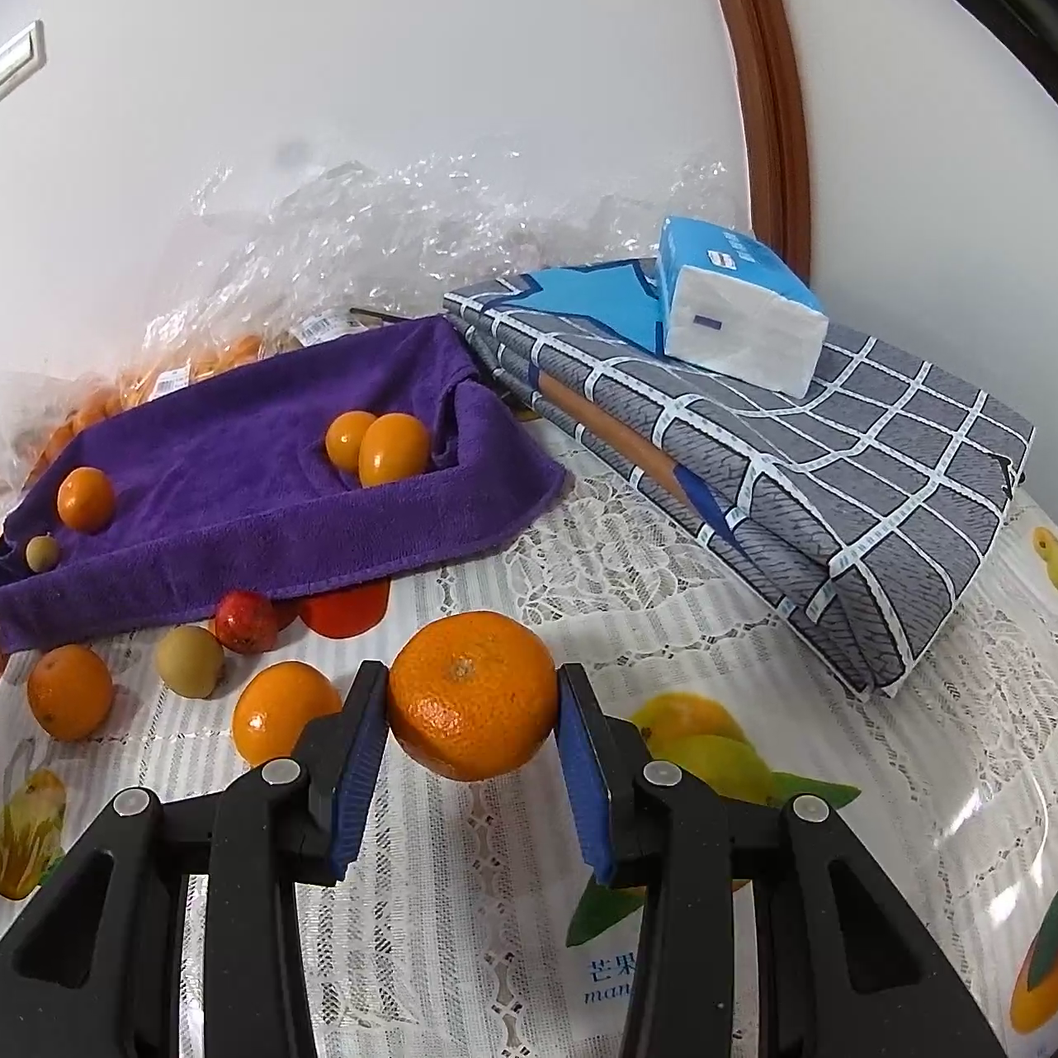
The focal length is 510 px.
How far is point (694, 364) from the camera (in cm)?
24.1
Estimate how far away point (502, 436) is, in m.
0.207
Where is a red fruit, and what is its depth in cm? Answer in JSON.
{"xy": [245, 621], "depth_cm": 17.0}
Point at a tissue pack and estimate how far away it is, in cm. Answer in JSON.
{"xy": [734, 314], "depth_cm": 21.3}
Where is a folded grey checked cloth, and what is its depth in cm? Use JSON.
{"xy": [833, 479], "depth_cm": 15.9}
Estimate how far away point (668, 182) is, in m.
0.405
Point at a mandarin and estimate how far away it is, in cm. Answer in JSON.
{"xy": [473, 694], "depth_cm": 9.9}
